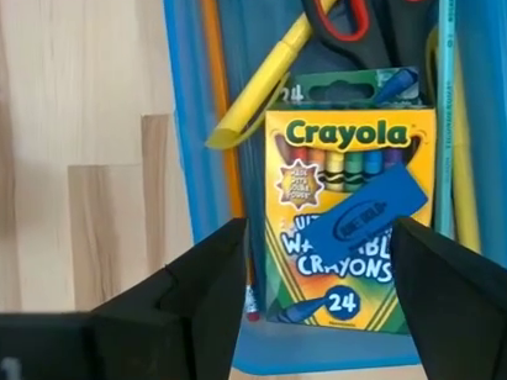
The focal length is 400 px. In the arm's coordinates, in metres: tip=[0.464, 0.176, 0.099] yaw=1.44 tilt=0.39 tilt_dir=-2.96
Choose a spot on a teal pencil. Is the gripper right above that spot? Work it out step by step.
Teal pencil: at (448, 66)
Spot straight below the gripper: (325, 210)
Gap right in the picture: about 0.056 m
Gap up in the picture: about 0.065 m
Picture right, in the arm's axes = (cos(yaw), sin(yaw)) = (cos(1.44), sin(1.44)) = (0.130, 0.991)
Picture up, in the arm's axes = (-sin(yaw), cos(yaw)) = (-0.991, 0.130)
Move = gap right * picture right + gap up * picture up = 0.056 * (0.130, 0.991) + 0.065 * (-0.991, 0.130) = (-0.057, 0.064) m
New position = tip + move = (0.464, 0.176) + (-0.057, 0.064) = (0.407, 0.240) m
Distance to move = sqrt((-0.057)^2 + 0.064^2) = 0.086 m
Lined up (within 0.02 m)? 0.086 >= 0.02, so no
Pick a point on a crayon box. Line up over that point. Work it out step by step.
Crayon box: at (347, 138)
Spot straight below the gripper: (325, 210)
Gap right in the picture: about 0.009 m
Gap up in the picture: about 0.030 m
Picture right, in the arm's axes = (cos(yaw), sin(yaw)) = (cos(1.44), sin(1.44)) = (0.130, 0.991)
Picture up, in the arm's axes = (-sin(yaw), cos(yaw)) = (-0.991, 0.130)
Move = gap right * picture right + gap up * picture up = 0.009 * (0.130, 0.991) + 0.030 * (-0.991, 0.130) = (-0.029, 0.013) m
New position = tip + move = (0.464, 0.176) + (-0.029, 0.013) = (0.435, 0.189) m
Distance to move = sqrt((-0.029)^2 + 0.013^2) = 0.032 m
Lined up before moving (within 0.02 m)? 0.032 >= 0.02, so no
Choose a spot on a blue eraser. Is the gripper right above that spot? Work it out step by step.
Blue eraser: at (370, 216)
Spot straight below the gripper: (325, 210)
Gap right in the picture: about 0.019 m
Gap up in the picture: about -0.001 m
Picture right, in the arm's axes = (cos(yaw), sin(yaw)) = (cos(1.44), sin(1.44)) = (0.130, 0.991)
Picture up, in the arm's axes = (-sin(yaw), cos(yaw)) = (-0.991, 0.130)
Move = gap right * picture right + gap up * picture up = 0.019 * (0.130, 0.991) + (-0.001) * (-0.991, 0.130) = (0.003, 0.019) m
New position = tip + move = (0.464, 0.176) + (0.003, 0.019) = (0.467, 0.195) m
Distance to move = sqrt(0.003^2 + 0.019^2) = 0.019 m
Lined up (within 0.02 m)? 0.019 < 0.02, so yes
